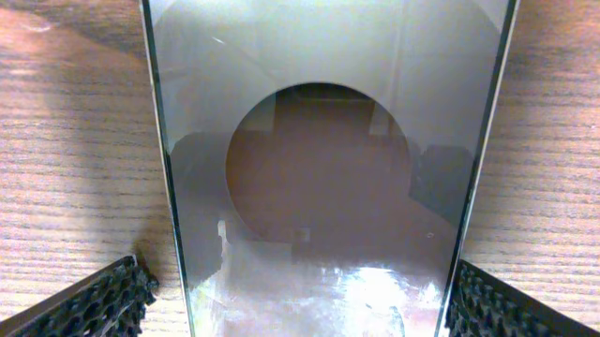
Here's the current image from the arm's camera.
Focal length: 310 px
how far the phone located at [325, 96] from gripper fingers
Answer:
About 56mm straight-line.
